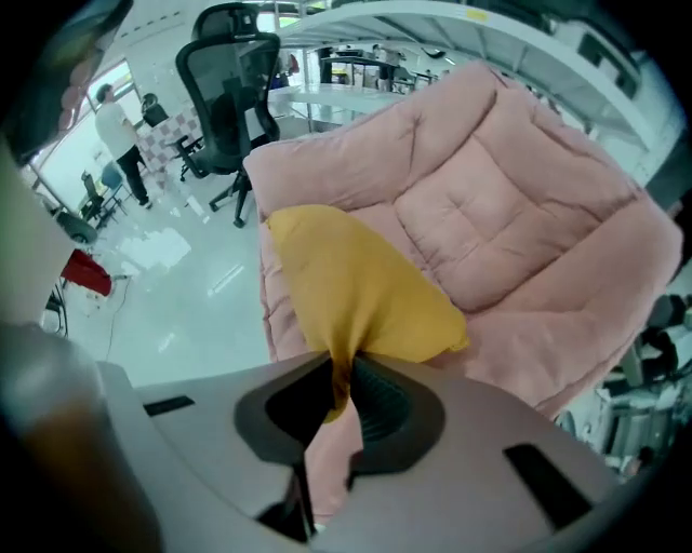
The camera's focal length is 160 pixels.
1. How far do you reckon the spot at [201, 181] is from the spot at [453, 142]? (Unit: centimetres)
200.4 cm
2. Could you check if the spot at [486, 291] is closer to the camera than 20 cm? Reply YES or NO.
NO
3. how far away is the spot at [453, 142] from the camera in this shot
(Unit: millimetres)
300 mm
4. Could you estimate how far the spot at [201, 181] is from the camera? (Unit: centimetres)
119.9 cm
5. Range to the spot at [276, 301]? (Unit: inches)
12.1 in
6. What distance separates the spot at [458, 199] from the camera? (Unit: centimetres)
33.1 cm
